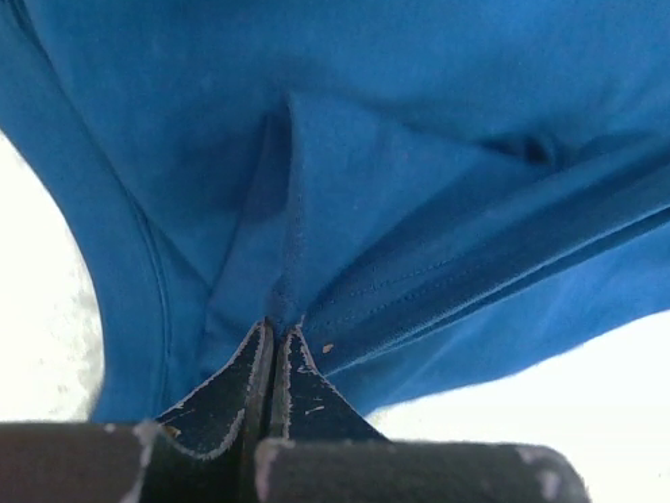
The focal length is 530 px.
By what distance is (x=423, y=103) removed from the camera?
0.678 feet

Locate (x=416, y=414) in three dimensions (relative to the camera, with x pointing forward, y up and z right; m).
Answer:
(0.294, -0.091, 0.045)

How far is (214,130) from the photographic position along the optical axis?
0.177 m

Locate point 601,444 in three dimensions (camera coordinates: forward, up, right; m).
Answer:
(0.397, -0.143, 0.198)

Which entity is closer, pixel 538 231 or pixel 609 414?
pixel 538 231

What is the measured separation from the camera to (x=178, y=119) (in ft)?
0.557

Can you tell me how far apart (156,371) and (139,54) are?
0.120 metres

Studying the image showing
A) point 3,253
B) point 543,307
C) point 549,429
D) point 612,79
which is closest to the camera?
point 3,253

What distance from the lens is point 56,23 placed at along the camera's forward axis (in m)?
0.137

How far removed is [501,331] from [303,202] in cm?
12.7

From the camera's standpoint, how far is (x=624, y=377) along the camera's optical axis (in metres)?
0.369

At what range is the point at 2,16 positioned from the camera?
0.139 metres

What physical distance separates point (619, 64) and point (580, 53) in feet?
0.078

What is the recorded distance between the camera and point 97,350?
199mm

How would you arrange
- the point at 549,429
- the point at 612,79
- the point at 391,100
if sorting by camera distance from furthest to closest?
1. the point at 549,429
2. the point at 612,79
3. the point at 391,100

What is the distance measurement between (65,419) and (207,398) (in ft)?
0.495

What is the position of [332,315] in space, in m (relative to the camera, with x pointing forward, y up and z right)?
(0.185, -0.023, -0.001)

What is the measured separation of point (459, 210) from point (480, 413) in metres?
0.155

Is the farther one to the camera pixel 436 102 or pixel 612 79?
pixel 612 79

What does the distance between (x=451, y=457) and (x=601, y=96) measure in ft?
0.816

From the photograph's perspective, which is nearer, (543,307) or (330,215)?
(330,215)

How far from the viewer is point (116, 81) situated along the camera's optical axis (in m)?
0.154

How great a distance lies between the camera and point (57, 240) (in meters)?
0.176
